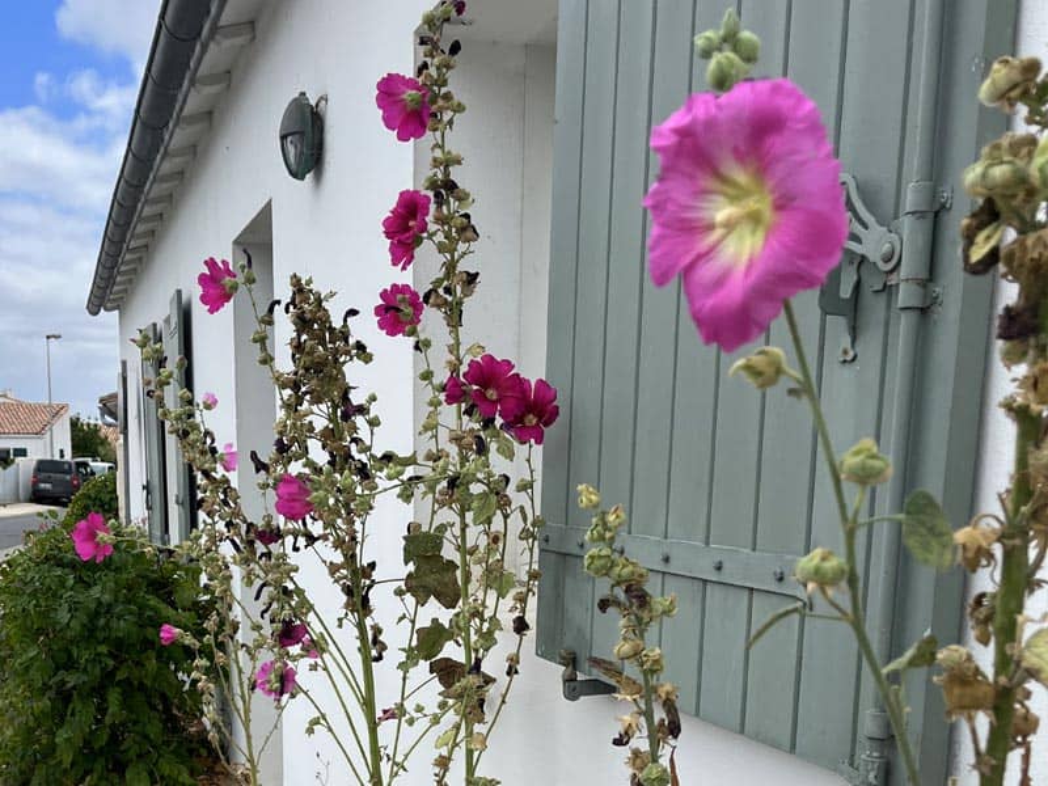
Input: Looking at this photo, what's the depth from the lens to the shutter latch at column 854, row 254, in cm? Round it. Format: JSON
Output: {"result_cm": 80}
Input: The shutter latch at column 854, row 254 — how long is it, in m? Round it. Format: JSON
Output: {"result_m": 0.16}
